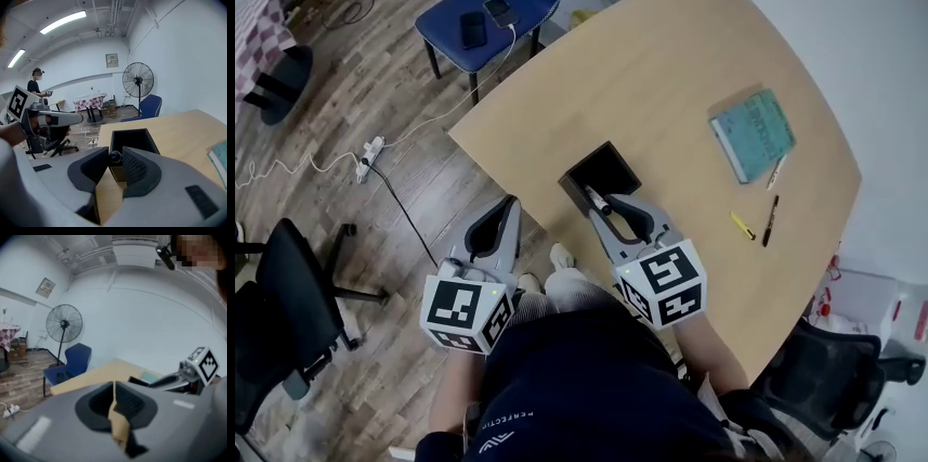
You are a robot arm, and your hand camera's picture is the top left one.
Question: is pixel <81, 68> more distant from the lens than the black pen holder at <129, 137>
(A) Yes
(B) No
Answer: A

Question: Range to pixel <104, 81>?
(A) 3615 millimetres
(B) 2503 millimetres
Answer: B

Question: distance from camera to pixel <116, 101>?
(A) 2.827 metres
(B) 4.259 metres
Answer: A

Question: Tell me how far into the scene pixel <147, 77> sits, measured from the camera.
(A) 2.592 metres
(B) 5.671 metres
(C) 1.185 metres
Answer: C

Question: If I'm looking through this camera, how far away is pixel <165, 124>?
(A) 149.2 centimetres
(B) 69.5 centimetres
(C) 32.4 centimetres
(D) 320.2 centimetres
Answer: C

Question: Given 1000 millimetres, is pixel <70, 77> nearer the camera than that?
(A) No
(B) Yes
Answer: A

